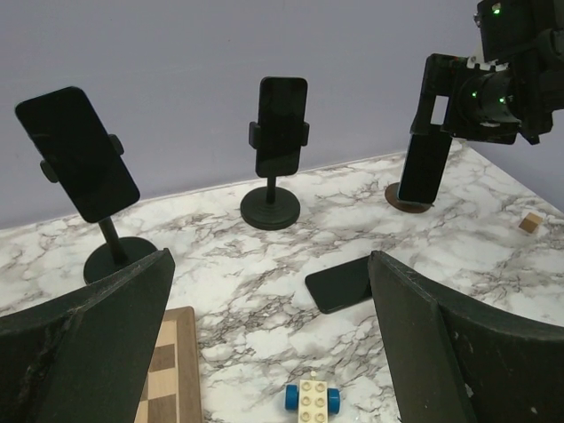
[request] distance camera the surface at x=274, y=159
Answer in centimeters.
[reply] The depth of the surface at x=274, y=159 is 53.1 centimetres.
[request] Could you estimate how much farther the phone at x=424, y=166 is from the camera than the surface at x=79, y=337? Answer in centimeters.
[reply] From the camera, the phone at x=424, y=166 is more distant than the surface at x=79, y=337 by 54.2 centimetres.
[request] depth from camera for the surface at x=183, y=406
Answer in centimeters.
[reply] The distance from the camera to the surface at x=183, y=406 is 37.6 centimetres.
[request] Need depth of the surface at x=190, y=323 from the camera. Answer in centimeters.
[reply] The picture puts the surface at x=190, y=323 at a depth of 45.3 centimetres.
